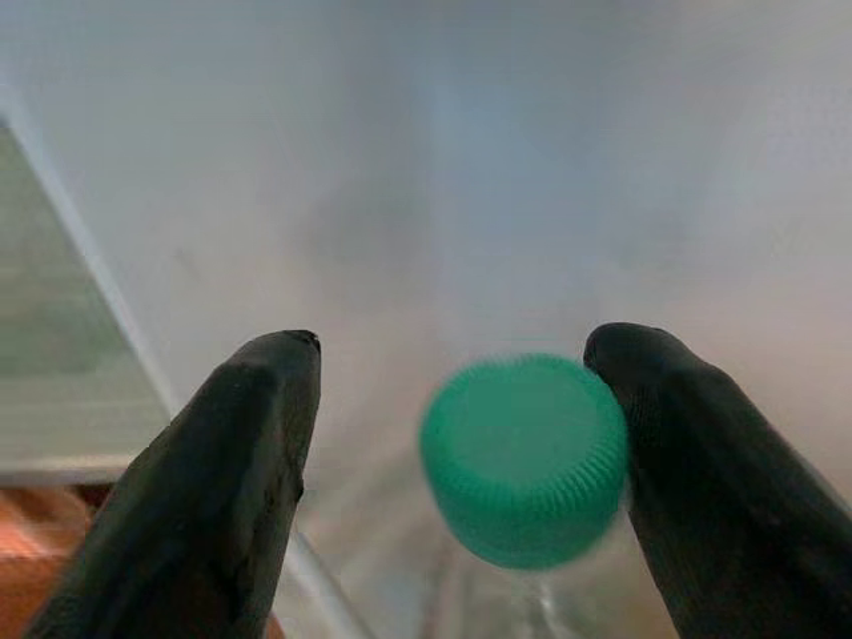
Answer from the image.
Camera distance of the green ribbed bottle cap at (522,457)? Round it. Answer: Approximately 0.08 metres
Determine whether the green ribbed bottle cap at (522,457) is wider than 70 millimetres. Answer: No
